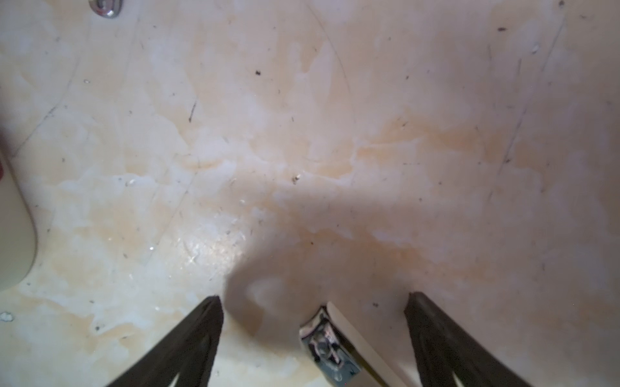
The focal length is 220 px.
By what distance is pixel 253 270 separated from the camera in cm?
10.2

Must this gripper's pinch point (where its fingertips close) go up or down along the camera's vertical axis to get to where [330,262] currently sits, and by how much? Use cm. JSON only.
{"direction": "up", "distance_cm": 2.0}

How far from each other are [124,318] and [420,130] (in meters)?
0.16

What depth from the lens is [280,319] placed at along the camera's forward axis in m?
0.10

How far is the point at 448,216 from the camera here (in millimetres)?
95

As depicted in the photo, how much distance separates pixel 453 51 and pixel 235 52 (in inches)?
3.61

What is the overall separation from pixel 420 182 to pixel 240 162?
8.0 centimetres

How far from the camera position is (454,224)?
95 mm

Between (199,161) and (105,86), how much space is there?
5.4cm

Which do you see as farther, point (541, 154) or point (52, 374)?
point (52, 374)

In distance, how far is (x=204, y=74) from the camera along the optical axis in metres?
0.10

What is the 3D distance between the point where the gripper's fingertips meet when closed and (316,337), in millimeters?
11

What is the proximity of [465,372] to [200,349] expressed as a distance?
9.4 cm

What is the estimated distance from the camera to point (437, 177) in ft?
0.31

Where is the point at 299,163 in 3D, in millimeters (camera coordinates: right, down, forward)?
(-4, -12, 97)

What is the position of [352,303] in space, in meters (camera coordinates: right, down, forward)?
(0.020, 0.049, 0.101)

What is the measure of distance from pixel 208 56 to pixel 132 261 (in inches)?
3.81

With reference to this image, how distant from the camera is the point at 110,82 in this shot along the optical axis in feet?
0.32

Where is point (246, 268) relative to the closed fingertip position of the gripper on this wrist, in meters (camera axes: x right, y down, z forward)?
(-0.030, -0.017, 0.007)

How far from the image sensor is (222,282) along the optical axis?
104 mm

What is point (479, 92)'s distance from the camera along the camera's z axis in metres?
0.09

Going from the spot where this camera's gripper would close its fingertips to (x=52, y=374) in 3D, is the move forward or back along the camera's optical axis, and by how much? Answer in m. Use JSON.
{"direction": "forward", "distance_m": 0.018}

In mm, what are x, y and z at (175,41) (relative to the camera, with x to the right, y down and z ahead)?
(-59, -62, 96)
